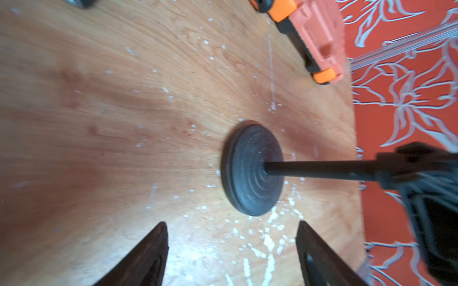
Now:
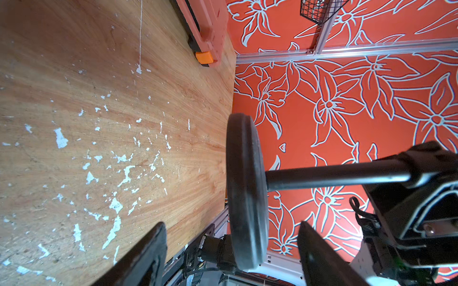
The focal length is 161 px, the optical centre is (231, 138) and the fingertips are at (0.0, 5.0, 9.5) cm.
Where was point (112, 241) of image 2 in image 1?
[270, 282]
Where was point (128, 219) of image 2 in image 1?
[279, 259]
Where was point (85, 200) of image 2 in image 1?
[249, 235]
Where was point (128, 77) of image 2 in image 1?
[267, 115]
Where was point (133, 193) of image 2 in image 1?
[280, 230]
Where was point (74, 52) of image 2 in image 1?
[236, 106]
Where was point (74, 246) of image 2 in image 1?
[245, 281]
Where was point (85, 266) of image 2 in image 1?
out of view
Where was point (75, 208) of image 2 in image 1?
[244, 243]
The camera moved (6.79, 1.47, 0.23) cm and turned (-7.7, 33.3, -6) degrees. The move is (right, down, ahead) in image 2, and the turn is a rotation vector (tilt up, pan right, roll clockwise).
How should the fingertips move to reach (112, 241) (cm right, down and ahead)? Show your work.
Same point in image 1: (270, 282)
Lens distortion: small
Without the rotation = (270, 282) rotated by (7.7, -33.3, 6) degrees = (160, 252)
Shift in x = 160 − 112 = 48 px
Pixels from centre = 160 − 231 = -71 px
Depth = (focal length × move right − pixels from centre × move ahead) / shift = (161 × 6.79 − (-71) × 0.23) / 48 = (1093.19 − (-16.33)) / 48 = 1109.52 / 48 = 23.1 cm
Right of the camera ≈ -17.1 cm
Down from the camera ≈ 13.9 cm
Offset = (right, down, depth) − fingertips = (-17.1, 13.9, 23.1) − (0.0, 5.0, 9.5) = (-17.1, 8.9, 13.6) cm
Between the fingers? no
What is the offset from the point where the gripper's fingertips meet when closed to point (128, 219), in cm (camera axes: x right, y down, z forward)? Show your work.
Same point in image 1: (279, 259)
Lens distortion: small
Without the rotation = (279, 259) rotated by (7.7, -33.3, 6) degrees = (171, 229)
Shift in x = 171 − 128 = 43 px
Pixels from centre = 171 − 231 = -60 px
Depth = (focal length × move right − pixels from centre × move ahead) / shift = (161 × 6.79 − (-60) × 0.23) / 43 = (1093.19 − (-13.8)) / 43 = 1106.99 / 43 = 25.7 cm
Right of the camera ≈ -16.5 cm
Down from the camera ≈ 12.1 cm
Offset = (right, down, depth) − fingertips = (-16.5, 12.1, 25.7) − (0.0, 5.0, 9.5) = (-16.5, 7.1, 16.2) cm
Between the fingers? no
